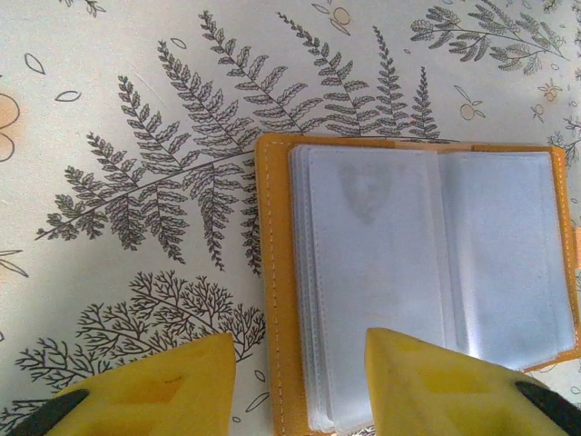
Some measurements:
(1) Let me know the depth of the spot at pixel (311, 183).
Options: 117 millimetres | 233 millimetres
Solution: 117 millimetres
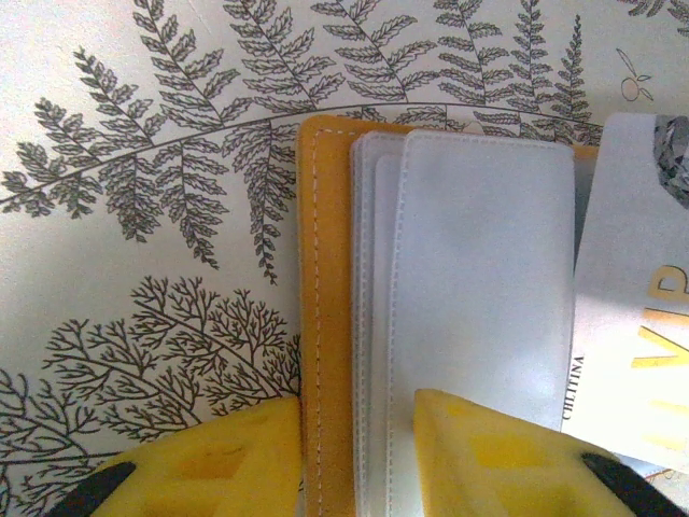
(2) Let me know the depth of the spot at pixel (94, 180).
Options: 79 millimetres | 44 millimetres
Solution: 79 millimetres
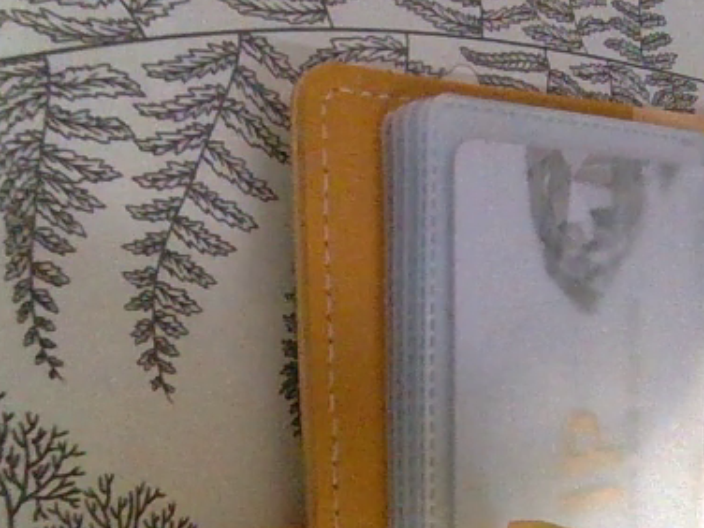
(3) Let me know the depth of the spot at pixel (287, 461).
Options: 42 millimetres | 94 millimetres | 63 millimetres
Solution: 94 millimetres
